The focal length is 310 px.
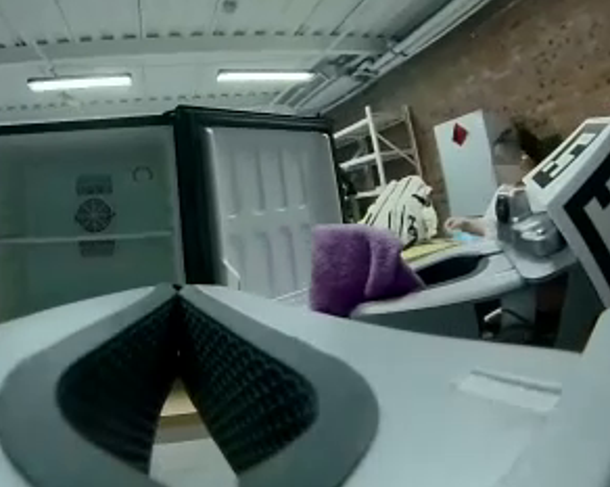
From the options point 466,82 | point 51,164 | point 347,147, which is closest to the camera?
point 51,164

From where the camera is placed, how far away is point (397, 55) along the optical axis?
11.300 ft

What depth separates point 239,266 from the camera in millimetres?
556

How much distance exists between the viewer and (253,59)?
328.7 cm

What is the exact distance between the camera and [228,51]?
9.210 ft

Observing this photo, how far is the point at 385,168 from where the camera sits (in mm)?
4239

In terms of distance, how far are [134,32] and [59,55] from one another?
0.832m

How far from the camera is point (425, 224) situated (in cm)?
176.8

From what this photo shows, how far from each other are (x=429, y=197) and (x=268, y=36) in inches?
97.41

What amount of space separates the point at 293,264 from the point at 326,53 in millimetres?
3466

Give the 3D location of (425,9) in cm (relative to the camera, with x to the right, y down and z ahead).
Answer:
(155.6, -240.8, 305.0)

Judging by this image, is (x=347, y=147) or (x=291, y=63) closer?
(x=291, y=63)

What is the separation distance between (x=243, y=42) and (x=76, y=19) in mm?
1765

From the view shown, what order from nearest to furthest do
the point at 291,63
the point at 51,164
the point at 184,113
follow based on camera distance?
the point at 184,113
the point at 51,164
the point at 291,63

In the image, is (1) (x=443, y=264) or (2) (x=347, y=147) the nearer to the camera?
(1) (x=443, y=264)

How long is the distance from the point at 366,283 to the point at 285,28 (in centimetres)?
348.5

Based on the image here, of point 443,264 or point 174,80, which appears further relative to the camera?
point 174,80

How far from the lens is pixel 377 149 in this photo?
3666 mm

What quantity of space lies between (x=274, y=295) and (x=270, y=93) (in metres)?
4.147

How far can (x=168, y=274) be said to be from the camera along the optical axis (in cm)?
71.5

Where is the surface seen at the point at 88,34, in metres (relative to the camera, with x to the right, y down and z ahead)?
(-1.927, -1.904, 2.001)

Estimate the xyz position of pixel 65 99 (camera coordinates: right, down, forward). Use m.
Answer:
(-2.992, -1.732, 2.927)

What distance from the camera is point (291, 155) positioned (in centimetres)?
65.2
